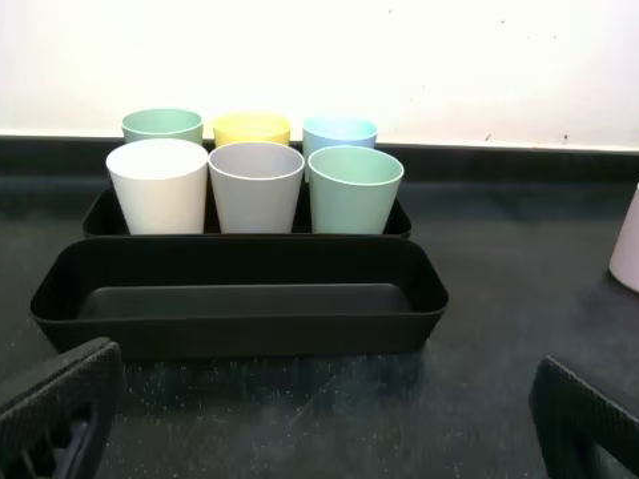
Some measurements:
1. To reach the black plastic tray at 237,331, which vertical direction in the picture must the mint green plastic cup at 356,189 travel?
down
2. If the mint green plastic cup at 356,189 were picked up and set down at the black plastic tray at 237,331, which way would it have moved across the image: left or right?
left
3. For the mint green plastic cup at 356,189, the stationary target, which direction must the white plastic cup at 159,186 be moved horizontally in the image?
right
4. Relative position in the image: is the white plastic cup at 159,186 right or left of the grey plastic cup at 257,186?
left
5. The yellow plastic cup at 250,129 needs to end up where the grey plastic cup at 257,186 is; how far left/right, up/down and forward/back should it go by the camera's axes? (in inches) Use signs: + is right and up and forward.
(0.7, -2.6, -3.7)
